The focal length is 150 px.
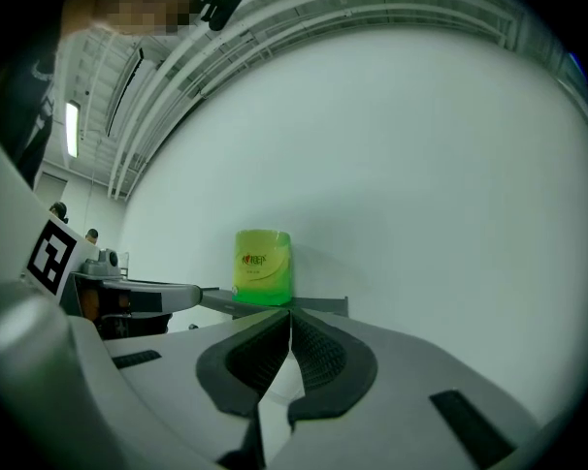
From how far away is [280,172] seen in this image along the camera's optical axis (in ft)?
1.074

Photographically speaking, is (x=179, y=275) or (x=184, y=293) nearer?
(x=184, y=293)

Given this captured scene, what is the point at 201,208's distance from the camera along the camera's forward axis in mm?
445

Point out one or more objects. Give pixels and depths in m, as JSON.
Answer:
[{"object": "roll", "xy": [263, 267], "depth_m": 0.194}]

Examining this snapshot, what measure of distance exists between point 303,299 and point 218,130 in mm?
797

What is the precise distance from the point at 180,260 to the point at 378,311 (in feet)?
1.924

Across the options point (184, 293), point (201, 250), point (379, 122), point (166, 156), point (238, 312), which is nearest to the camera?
point (184, 293)

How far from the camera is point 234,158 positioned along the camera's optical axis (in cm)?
43.2

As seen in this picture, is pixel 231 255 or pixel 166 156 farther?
pixel 166 156

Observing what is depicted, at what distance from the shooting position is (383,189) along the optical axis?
0.224 metres

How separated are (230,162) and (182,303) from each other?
0.452 m

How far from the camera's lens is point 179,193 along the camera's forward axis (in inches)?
22.64

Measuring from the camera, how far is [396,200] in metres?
0.212

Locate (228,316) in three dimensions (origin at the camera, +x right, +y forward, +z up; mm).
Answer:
(-152, 297, -189)

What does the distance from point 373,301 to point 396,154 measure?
0.266m

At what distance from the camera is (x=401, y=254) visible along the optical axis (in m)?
0.193

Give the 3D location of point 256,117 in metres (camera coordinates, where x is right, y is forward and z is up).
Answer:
(-0.137, 0.452, 0.437)

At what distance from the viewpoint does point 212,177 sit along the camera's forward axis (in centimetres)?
46.0
